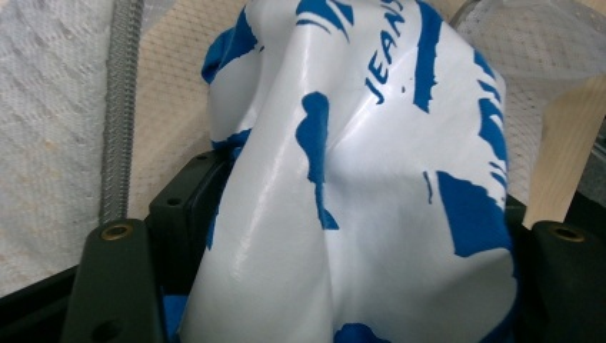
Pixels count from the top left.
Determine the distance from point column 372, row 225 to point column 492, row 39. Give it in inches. 6.4 inches
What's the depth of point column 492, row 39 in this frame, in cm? 17.2 centimetres
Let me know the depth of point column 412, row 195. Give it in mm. 65 millimetres
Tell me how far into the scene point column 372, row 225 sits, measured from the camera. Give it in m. 0.068 metres
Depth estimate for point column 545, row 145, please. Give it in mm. 199 millimetres
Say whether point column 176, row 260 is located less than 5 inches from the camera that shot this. Yep
